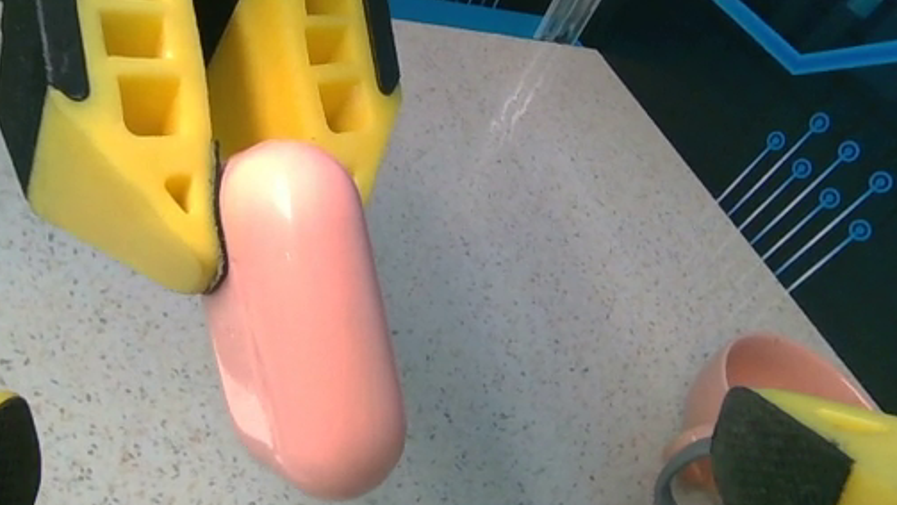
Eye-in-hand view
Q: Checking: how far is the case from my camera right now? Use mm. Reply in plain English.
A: The case sits about 106 millimetres away.
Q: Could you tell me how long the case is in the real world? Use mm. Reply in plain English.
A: About 56 millimetres, I think.
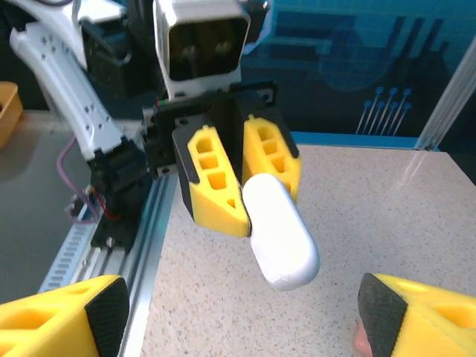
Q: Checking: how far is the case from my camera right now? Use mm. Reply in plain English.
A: The case sits about 138 millimetres away.
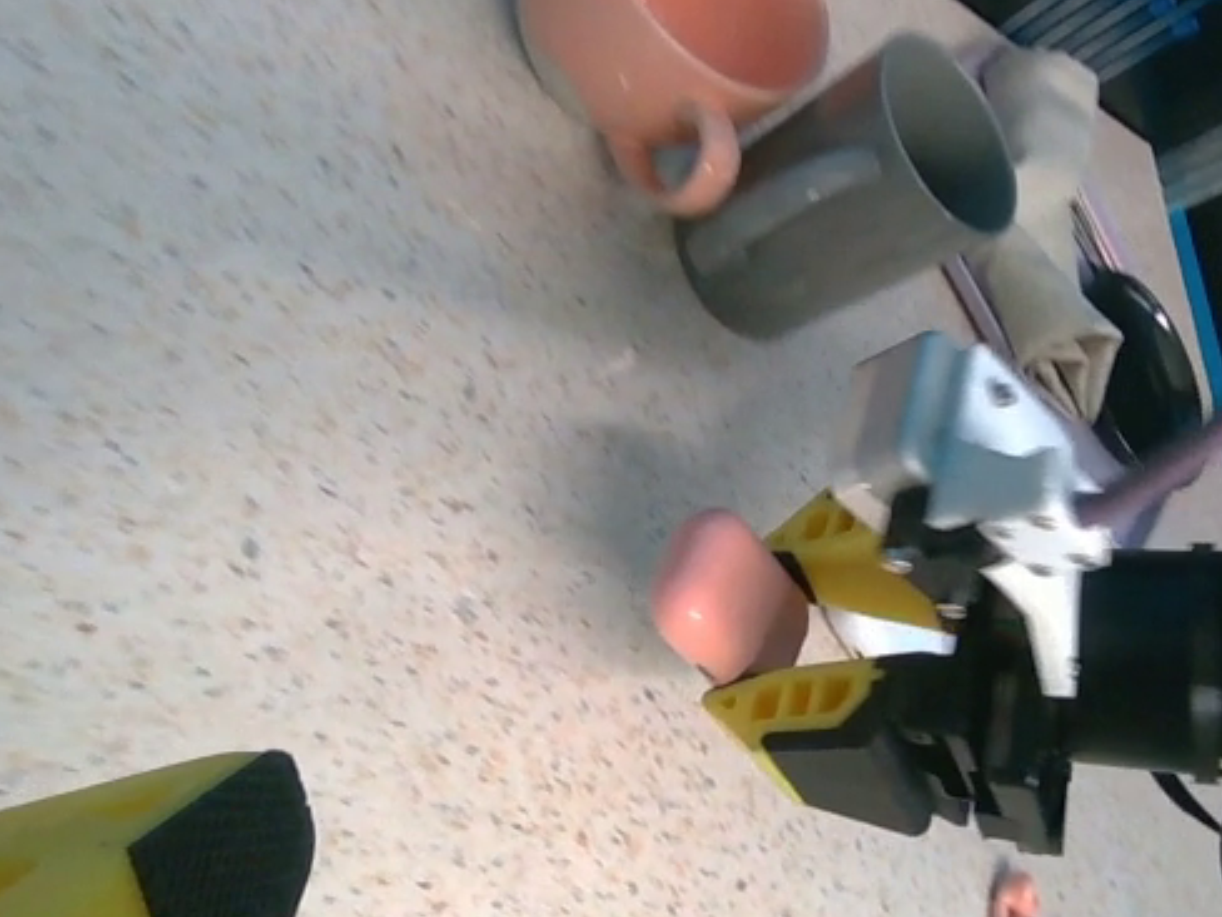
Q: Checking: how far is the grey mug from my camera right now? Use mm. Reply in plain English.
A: The grey mug sits about 337 millimetres away.
